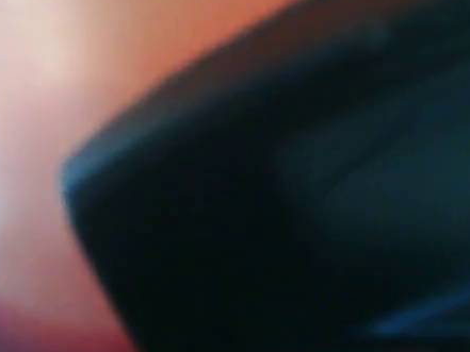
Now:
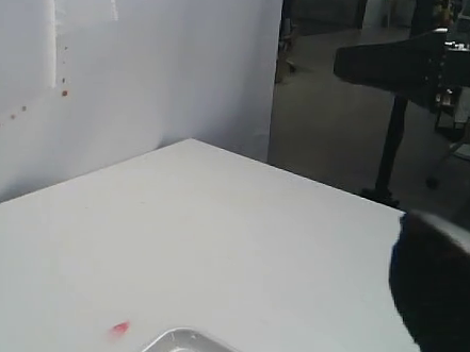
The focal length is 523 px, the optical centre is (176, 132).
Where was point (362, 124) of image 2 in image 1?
out of view
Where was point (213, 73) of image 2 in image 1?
out of view
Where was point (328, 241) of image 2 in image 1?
out of view
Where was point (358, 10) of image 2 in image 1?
out of view
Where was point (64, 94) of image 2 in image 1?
out of view
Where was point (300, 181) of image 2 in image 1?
out of view
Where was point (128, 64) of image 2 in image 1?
out of view
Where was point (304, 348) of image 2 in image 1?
out of view
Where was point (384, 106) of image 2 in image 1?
out of view
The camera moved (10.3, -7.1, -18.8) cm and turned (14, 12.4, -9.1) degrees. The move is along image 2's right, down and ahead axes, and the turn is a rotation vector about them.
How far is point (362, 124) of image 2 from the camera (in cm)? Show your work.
Match in image 1: out of view, so can't triangulate
Estimated depth ≈ 357.7 cm
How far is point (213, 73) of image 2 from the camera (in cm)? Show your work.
Match in image 1: out of view, so can't triangulate
Estimated depth ≈ 102.6 cm
